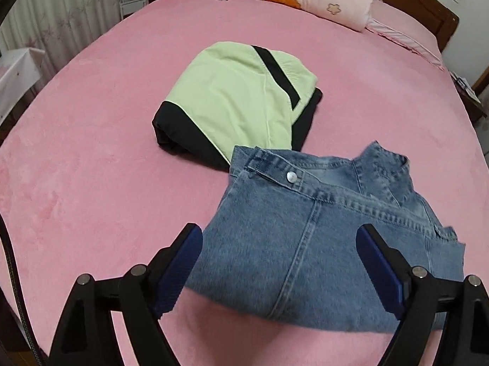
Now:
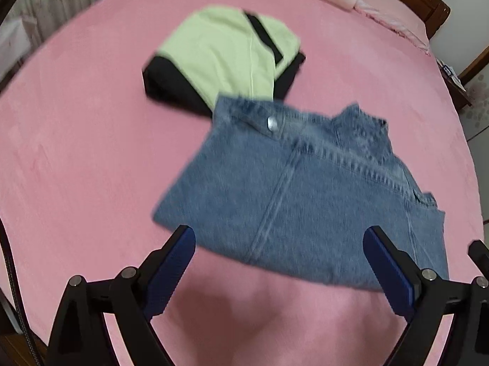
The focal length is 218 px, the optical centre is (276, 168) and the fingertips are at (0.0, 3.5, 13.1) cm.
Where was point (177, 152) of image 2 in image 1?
[194, 209]
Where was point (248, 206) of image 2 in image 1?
[269, 266]
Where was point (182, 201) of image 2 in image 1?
[203, 264]
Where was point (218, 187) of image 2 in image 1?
[238, 248]
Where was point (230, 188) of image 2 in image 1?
[251, 249]
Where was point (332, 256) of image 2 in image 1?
[353, 309]
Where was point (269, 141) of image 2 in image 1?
[289, 194]
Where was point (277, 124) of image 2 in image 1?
[296, 175]
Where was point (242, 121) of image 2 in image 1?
[260, 175]
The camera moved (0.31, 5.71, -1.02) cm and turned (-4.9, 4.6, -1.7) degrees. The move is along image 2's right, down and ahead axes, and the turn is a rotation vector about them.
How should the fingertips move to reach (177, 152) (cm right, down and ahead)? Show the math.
In image 1: (194, 209)
Lens distortion: too large to triangulate
Estimated depth ≈ 30.6 cm
Right of the camera ≈ -14.9 cm
Down from the camera ≈ -2.4 cm
Offset = (right, down, depth) − fingertips = (-14.9, -2.4, 30.6) − (0.0, 3.5, 13.1) = (-14.9, -5.9, 17.5) cm
If I closed now, would that point be between the fingertips? no
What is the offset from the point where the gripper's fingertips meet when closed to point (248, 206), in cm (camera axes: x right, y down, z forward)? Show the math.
In image 1: (269, 266)
Lens distortion: too large to triangulate
Estimated depth ≈ 29.7 cm
Right of the camera = (x − centre x) × depth / focal length = (248 − 276) × 29.7 / 218 = -3.8 cm
Down from the camera = (y − centre y) × depth / focal length = (206 − 168) × 29.7 / 218 = 5.2 cm
Offset = (right, down, depth) − fingertips = (-3.8, 5.2, 29.7) − (0.0, 3.5, 13.1) = (-3.8, 1.7, 16.6) cm
If I closed now, would that point be between the fingertips? no
